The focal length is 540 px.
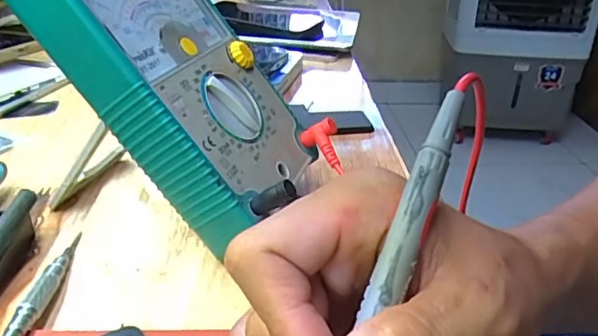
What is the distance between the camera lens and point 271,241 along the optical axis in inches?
6.10

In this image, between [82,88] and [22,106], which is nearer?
[82,88]

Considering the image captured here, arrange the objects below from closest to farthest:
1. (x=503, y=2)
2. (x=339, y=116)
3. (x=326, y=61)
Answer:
(x=339, y=116) → (x=326, y=61) → (x=503, y=2)

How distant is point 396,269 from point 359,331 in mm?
22

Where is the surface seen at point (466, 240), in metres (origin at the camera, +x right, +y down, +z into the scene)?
(0.053, 0.023, 0.172)

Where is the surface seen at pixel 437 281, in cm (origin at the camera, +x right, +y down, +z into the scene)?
(4.0, 3.3, 15.8)

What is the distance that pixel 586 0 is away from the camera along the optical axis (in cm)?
186.1

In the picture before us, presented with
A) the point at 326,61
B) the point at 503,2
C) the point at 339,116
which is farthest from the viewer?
the point at 503,2

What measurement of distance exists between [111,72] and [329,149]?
0.129 metres

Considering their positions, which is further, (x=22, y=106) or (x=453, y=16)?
(x=453, y=16)

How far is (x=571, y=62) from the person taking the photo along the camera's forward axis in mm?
1943

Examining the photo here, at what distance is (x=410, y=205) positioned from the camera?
160mm

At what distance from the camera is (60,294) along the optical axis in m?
0.265

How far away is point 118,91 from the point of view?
24.8 centimetres

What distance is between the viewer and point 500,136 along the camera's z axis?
6.995 feet

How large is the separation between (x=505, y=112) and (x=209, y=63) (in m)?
1.950

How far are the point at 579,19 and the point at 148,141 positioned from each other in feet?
6.656

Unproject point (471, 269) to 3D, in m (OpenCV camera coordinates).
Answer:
(0.052, 0.030, 0.162)

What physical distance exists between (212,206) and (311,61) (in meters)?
0.357

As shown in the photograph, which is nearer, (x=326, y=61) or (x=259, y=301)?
(x=259, y=301)

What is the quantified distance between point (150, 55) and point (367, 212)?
159mm

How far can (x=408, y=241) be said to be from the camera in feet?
0.515

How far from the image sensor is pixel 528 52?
6.347 feet
